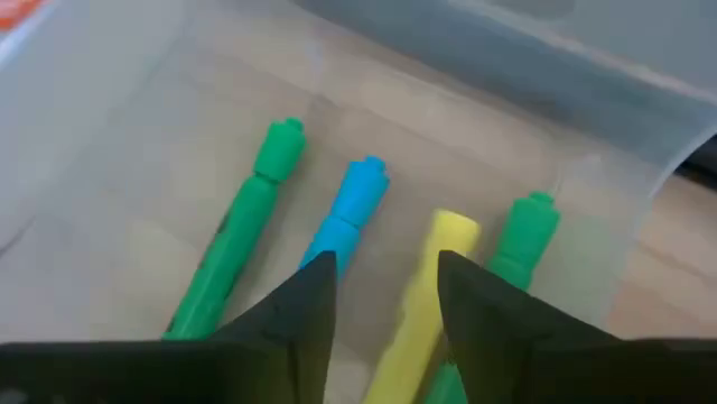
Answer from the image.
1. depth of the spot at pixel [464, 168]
about 16.4 cm
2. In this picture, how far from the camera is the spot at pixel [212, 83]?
about 19.1 cm
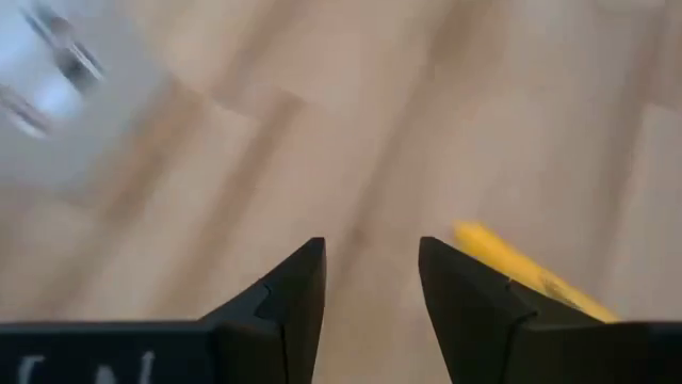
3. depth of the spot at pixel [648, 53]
about 22.7 cm
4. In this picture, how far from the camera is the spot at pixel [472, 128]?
about 22.3 cm
